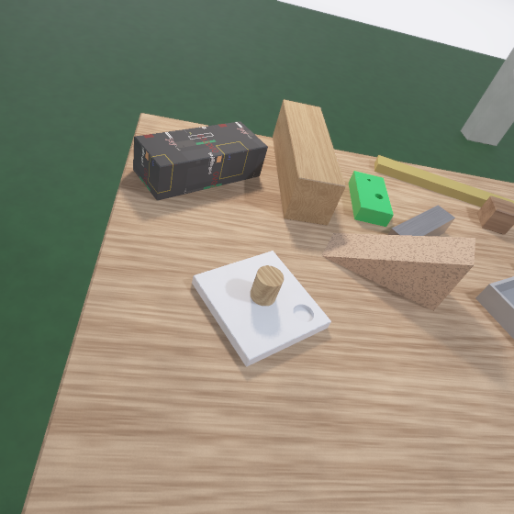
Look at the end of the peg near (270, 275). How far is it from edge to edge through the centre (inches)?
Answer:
0.8 inches
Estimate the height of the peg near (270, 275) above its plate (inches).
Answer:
0.9 inches
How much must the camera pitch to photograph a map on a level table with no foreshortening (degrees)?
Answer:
46°
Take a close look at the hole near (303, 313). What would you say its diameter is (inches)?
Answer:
0.7 inches
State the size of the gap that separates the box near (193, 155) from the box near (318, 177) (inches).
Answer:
0.8 inches
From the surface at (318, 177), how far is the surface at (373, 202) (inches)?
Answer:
3.4 inches
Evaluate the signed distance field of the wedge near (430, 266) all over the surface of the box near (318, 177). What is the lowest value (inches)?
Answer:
0.4 inches
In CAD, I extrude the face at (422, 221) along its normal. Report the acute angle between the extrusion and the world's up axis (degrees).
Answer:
0°
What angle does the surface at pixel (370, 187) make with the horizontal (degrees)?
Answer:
0°
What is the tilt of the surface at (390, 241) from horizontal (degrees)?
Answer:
29°
